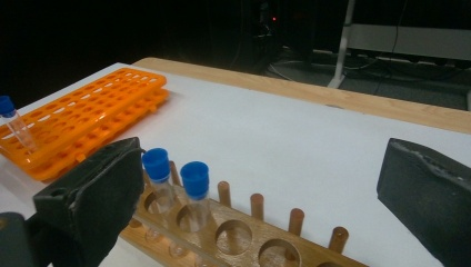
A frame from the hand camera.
Prompt: Seen from the wrist camera, is moving the orange rack near 76,124 toward the blue cap near 194,169 a move to the right or to the left?
[A] right
[B] left
Response: [A]

Prompt: Does the orange rack near 76,124 have to move farther from or closer to the camera to get to the blue cap near 194,169?
[A] farther
[B] closer
Response: [B]

Prompt: To get the blue cap near 194,169 onto the orange rack near 76,124, is the required image direction down or up?
[A] down
[B] up
Response: [B]

